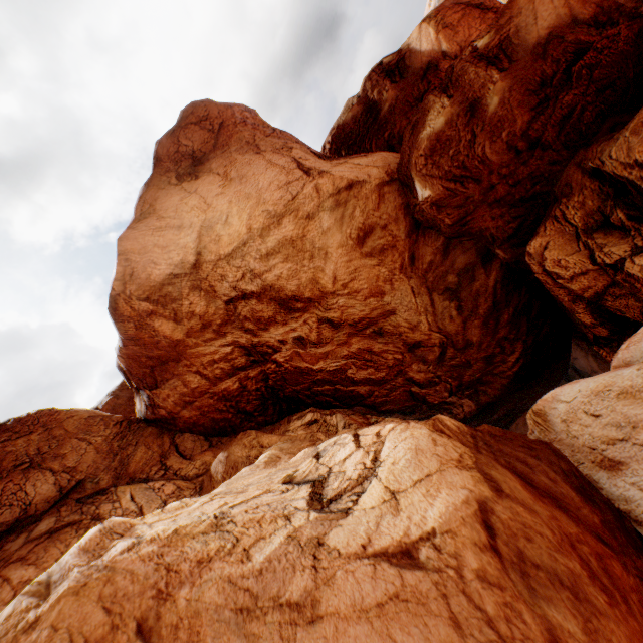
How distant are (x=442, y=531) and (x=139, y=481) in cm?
1603

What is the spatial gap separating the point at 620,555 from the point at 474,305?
1094 cm

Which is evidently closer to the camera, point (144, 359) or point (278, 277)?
point (278, 277)

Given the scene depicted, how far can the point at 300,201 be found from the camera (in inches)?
594

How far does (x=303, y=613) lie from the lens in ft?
13.0

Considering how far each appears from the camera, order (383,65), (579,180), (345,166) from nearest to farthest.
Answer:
(579,180) → (345,166) → (383,65)

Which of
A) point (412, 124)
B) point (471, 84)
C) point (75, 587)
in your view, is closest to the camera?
point (75, 587)

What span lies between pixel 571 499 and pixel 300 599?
5.10 m

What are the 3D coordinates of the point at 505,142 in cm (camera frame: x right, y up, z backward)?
(696, 677, -1213)

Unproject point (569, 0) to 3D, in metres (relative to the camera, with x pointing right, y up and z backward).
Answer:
(7.56, 9.80, -9.82)

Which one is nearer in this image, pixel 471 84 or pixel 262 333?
pixel 471 84

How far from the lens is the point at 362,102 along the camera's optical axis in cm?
2895

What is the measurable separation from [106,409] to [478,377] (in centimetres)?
2817

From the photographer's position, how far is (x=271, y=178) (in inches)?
622

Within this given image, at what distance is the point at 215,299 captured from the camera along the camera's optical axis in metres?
15.6

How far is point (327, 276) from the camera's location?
1446cm

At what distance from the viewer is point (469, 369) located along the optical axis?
16359mm

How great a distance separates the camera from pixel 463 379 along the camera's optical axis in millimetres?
16875

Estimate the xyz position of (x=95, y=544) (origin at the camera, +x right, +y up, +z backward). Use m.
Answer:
(-3.68, -3.63, -5.25)

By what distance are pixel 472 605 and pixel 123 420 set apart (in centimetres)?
2292

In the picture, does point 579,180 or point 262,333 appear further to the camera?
point 262,333

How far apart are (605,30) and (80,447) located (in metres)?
29.3

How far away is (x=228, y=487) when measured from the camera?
27.9 ft
